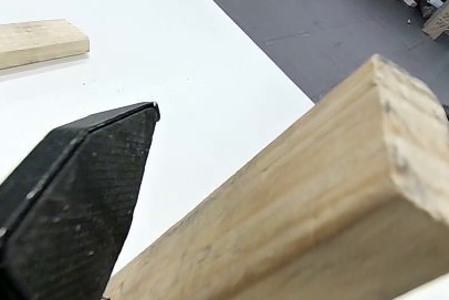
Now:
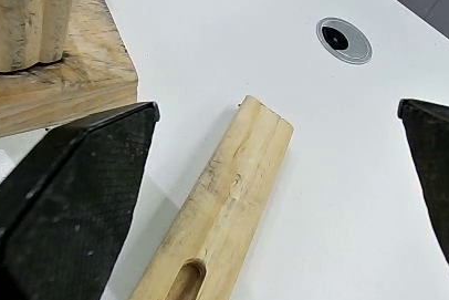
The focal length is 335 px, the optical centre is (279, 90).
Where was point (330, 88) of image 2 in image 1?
hidden
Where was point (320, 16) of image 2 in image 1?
hidden
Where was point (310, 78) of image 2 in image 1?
hidden
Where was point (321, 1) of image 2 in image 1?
hidden
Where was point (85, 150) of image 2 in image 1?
on the gripper
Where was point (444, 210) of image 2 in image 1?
on the gripper
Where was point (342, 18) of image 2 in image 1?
hidden
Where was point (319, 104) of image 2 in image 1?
hidden
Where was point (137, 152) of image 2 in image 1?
on the gripper
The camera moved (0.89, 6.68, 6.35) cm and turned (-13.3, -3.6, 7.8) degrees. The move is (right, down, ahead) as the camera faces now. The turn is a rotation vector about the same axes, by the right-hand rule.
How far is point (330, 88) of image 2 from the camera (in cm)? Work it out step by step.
In image 1: hidden, so can't triangulate
Depth ≈ 27.0 cm
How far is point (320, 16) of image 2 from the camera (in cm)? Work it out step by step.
In image 1: hidden, so can't triangulate
Depth ≈ 32.3 cm
